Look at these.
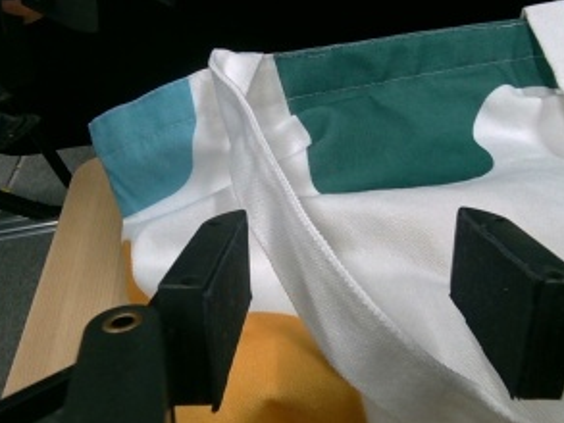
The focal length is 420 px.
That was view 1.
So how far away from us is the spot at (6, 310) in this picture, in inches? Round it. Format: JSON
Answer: {"value_in": 43}
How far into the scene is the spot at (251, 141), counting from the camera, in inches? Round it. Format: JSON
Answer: {"value_in": 6}
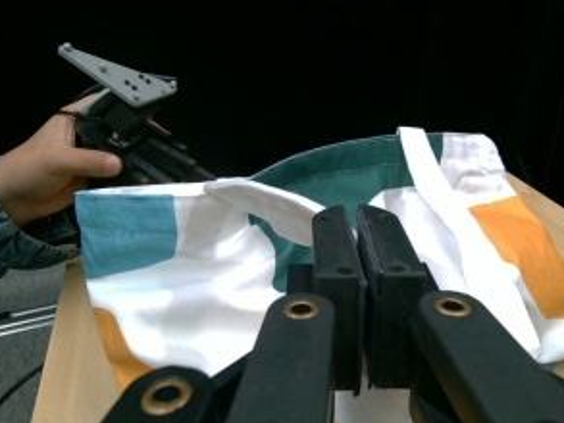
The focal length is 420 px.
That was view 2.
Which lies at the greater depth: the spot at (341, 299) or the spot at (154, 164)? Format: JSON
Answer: {"value": "spot at (154, 164)"}
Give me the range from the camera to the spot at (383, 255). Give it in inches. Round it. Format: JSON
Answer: {"value_in": 3}
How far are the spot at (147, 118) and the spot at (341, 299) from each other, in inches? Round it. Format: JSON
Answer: {"value_in": 14}
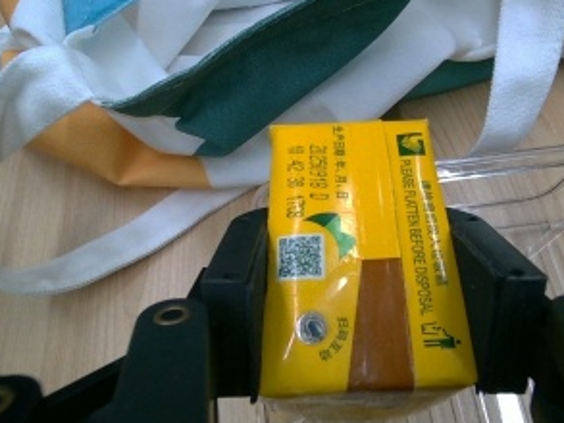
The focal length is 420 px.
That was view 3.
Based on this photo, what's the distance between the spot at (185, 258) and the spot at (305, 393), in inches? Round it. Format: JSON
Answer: {"value_in": 6}
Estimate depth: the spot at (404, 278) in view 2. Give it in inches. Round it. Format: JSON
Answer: {"value_in": 3}
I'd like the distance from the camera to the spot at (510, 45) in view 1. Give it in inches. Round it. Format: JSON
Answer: {"value_in": 9}
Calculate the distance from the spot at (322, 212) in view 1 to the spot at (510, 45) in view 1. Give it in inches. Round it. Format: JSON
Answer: {"value_in": 6}
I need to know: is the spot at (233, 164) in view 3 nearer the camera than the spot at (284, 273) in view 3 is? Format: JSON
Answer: {"value": false}
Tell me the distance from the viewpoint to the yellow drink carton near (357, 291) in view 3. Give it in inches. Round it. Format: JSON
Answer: {"value_in": 3}
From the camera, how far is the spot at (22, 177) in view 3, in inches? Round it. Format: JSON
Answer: {"value_in": 9}
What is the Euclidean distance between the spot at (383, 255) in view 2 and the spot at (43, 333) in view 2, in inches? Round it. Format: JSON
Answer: {"value_in": 55}
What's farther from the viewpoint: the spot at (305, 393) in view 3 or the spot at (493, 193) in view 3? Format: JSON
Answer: {"value": "spot at (493, 193) in view 3"}
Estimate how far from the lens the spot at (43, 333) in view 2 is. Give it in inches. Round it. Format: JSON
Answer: {"value_in": 49}
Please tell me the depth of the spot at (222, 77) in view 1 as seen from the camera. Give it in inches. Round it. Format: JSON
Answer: {"value_in": 7}
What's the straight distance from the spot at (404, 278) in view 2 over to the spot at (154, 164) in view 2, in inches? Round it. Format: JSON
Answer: {"value_in": 14}
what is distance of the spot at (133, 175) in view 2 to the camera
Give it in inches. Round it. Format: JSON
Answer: {"value_in": 15}
